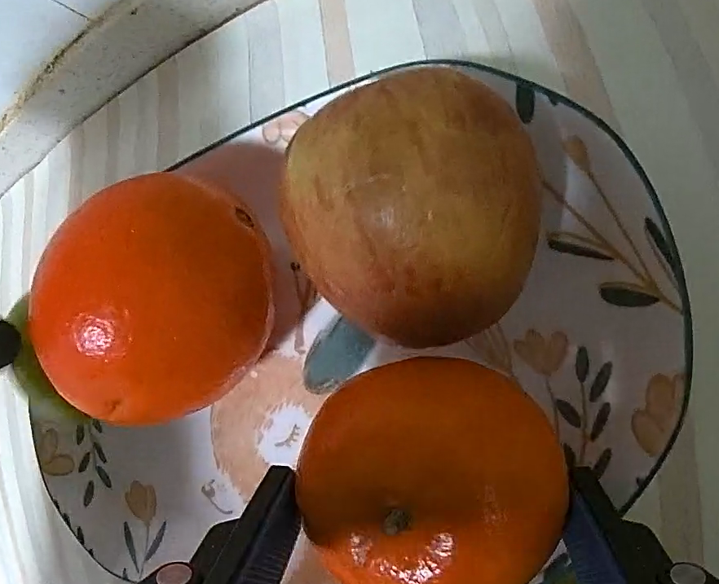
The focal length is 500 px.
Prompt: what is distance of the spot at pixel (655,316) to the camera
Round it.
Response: 11 cm

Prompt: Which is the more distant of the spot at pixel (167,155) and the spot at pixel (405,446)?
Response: The spot at pixel (167,155)

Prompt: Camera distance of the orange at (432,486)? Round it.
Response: 9 cm

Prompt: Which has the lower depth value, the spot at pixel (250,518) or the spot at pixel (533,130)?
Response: The spot at pixel (250,518)

